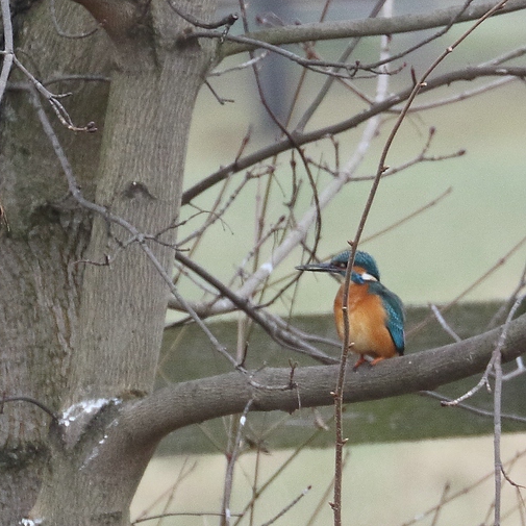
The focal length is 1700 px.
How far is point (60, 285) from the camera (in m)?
1.47
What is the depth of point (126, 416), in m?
1.33
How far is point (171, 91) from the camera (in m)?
1.36
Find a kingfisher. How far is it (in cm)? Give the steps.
Pixel: (366, 308)
Opposite edges: (341, 252), (389, 358)
Apparent size = sqrt((389 - 341)**2 + (358 - 252)**2) = 116 px
True size ~ 11.4 cm
Distance = focal length * true size / apparent size = 1700 * 11.4 / 116 = 167.1 cm
